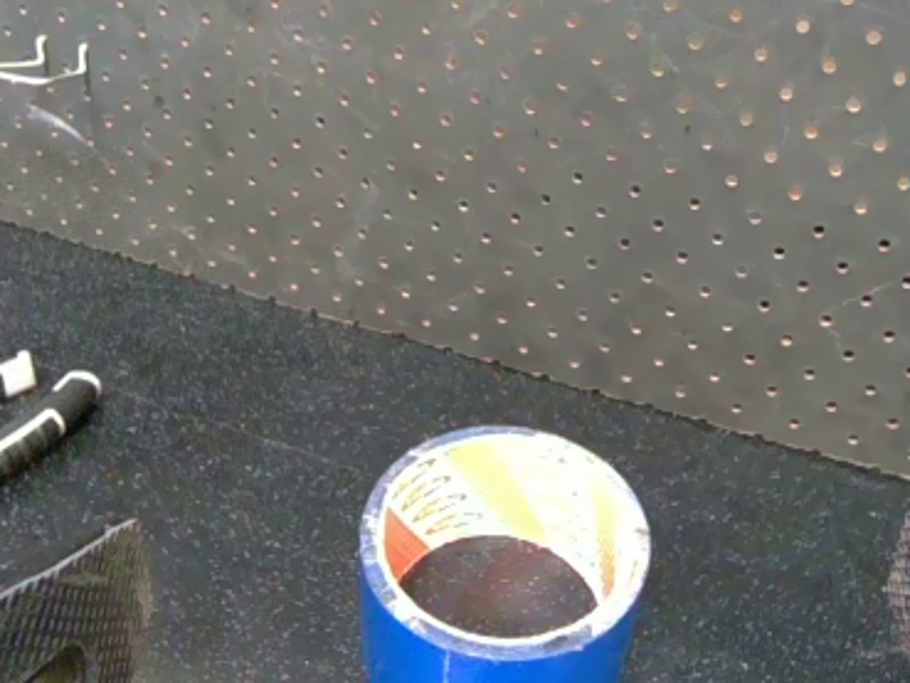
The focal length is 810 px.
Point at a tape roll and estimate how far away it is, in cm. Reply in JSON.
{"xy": [504, 516], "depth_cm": 30.2}
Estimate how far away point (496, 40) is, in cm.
35.1
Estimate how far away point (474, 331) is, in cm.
40.7
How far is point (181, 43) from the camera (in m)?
0.401
